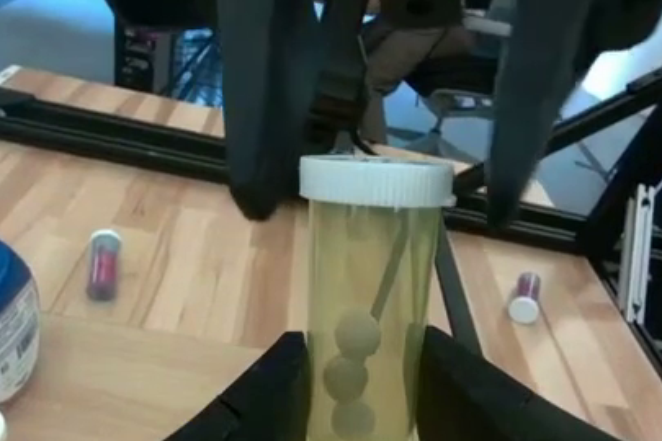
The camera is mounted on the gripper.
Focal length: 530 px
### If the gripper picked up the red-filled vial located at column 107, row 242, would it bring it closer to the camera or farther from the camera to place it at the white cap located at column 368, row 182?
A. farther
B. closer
B. closer

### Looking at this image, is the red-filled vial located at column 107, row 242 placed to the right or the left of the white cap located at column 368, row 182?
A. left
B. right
A. left

